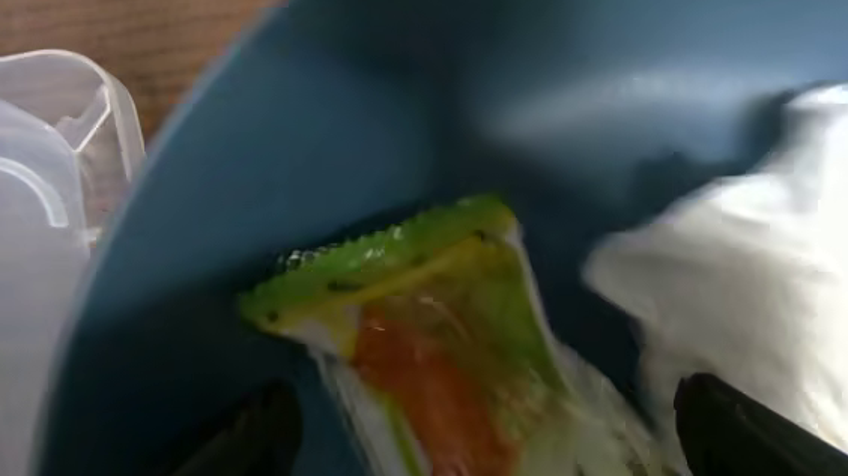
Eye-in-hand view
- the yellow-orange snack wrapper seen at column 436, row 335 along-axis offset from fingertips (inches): 0.2
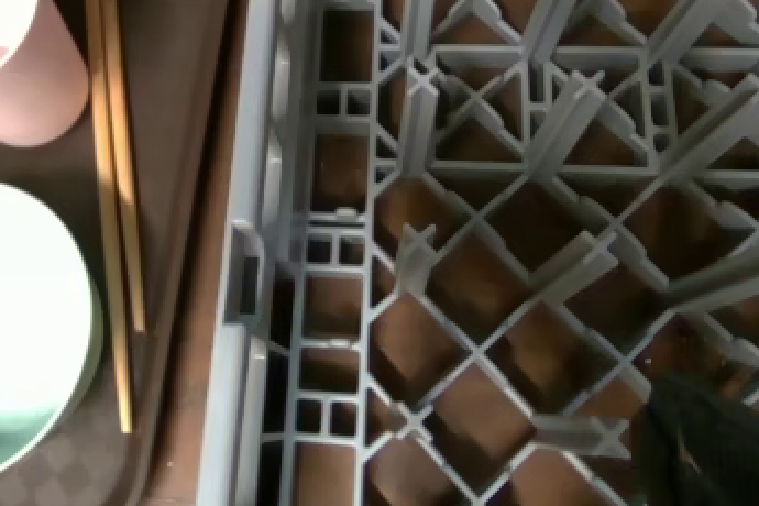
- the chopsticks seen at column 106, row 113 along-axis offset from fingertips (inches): 9.9
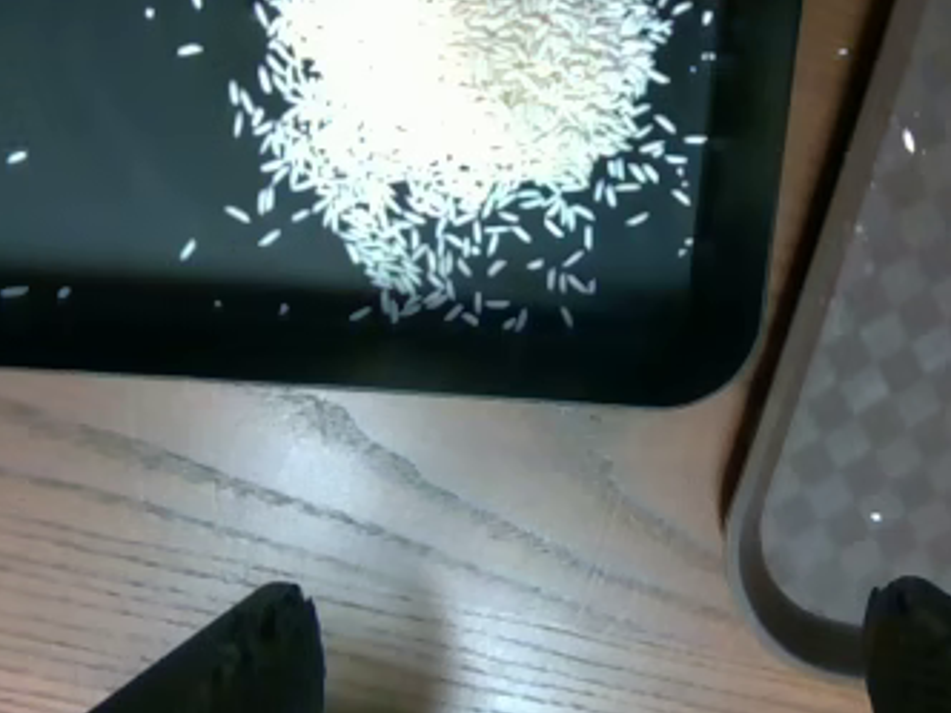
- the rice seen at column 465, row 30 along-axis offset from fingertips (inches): 7.4
